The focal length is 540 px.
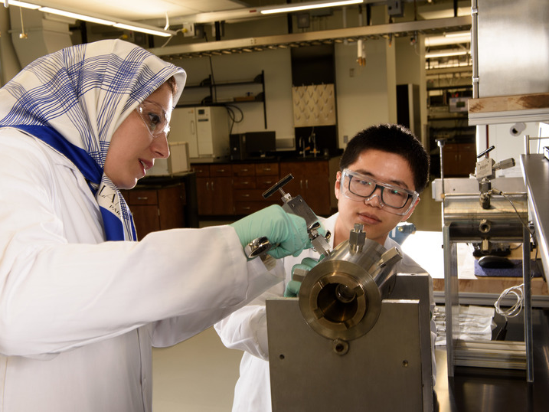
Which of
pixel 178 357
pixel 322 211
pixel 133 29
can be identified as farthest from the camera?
pixel 322 211

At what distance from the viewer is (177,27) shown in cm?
859

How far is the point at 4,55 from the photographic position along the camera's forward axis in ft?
22.0

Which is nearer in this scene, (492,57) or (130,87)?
(130,87)

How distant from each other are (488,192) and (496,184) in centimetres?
24

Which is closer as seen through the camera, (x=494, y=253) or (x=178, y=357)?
(x=494, y=253)

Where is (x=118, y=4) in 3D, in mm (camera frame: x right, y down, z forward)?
(-1806, -2332, 6188)

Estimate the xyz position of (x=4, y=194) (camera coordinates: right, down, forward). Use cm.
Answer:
(-45, -2, 88)

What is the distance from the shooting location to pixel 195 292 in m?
0.89

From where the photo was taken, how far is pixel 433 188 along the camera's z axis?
6.83 feet

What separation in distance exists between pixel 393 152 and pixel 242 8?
227 inches

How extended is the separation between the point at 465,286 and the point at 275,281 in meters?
1.40

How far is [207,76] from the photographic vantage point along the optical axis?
926 centimetres

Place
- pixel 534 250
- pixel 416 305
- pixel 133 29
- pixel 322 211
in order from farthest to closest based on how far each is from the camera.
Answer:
1. pixel 322 211
2. pixel 133 29
3. pixel 534 250
4. pixel 416 305

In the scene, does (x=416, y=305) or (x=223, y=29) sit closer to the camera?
(x=416, y=305)

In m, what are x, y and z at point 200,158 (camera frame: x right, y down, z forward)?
(-1.21, -0.77, 8.79)

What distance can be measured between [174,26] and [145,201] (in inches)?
126

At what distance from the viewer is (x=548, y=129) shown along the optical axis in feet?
6.22

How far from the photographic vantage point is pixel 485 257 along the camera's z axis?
2346 mm

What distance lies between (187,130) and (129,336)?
776 cm

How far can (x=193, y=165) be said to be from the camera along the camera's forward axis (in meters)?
8.57

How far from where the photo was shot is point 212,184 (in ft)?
27.7

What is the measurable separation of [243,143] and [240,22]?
221 cm
